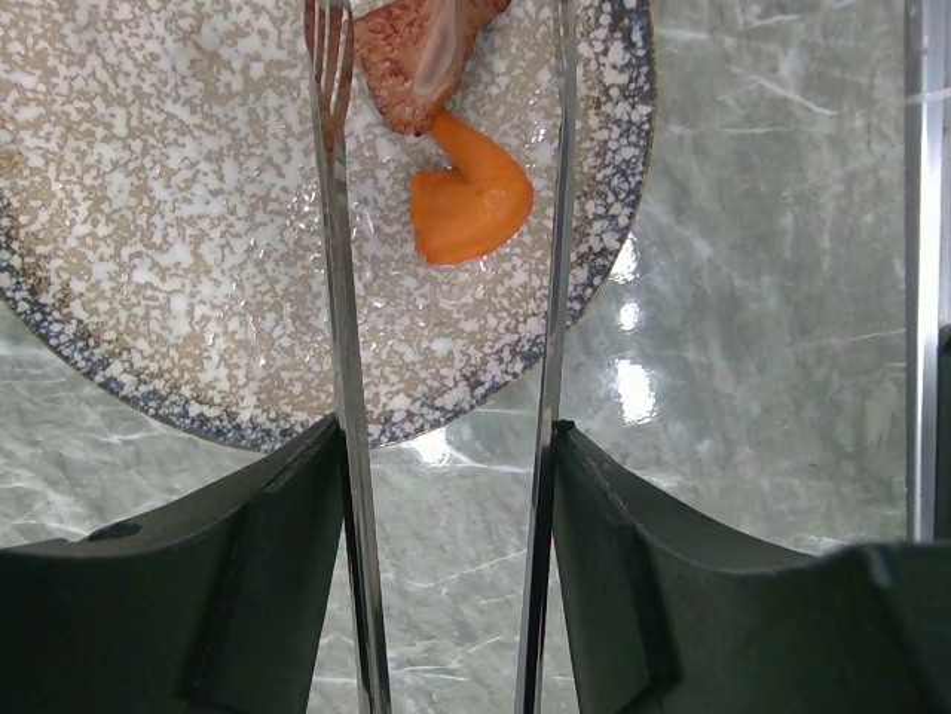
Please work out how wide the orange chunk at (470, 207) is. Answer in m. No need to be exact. About 0.04 m.
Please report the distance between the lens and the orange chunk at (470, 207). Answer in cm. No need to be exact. About 22 cm.
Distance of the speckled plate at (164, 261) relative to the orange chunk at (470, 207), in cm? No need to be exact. About 13 cm.
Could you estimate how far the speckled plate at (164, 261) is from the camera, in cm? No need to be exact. About 24 cm.
